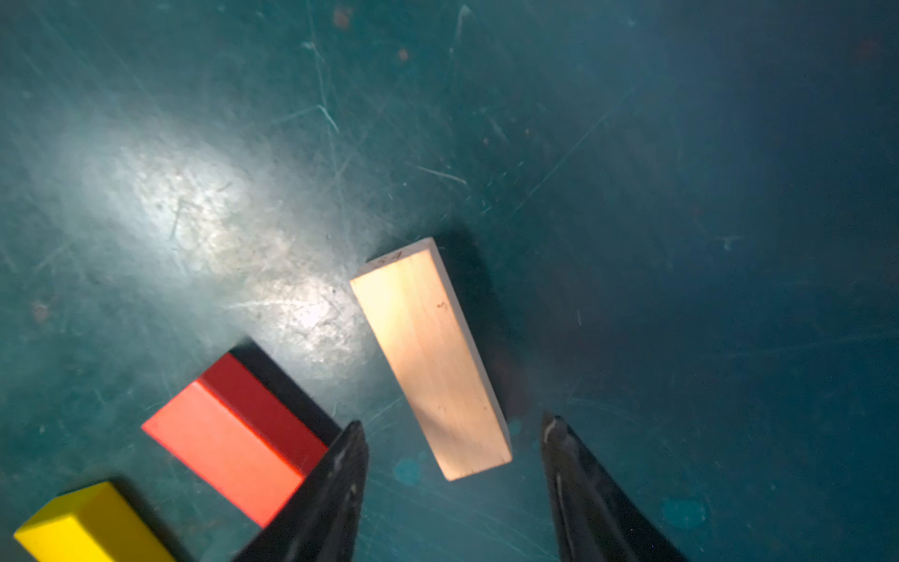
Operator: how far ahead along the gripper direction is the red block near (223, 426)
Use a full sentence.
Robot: Projected onto the approach axis, the distance from the fingertips to the red block near (223, 426) comes to 0.4 inches.
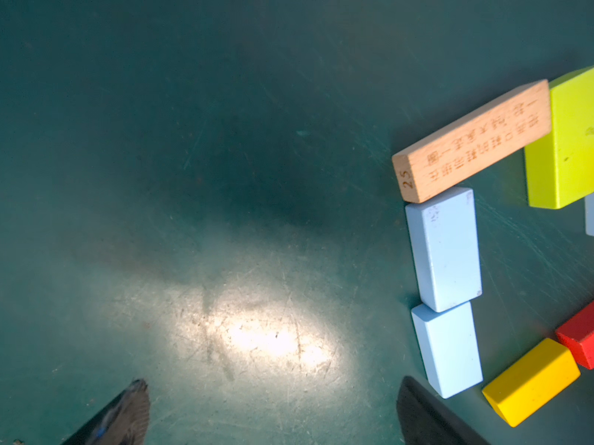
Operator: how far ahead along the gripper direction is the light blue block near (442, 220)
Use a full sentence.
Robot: Projected onto the approach axis, the distance from the fingertips to the light blue block near (442, 220) comes to 2.1 inches.
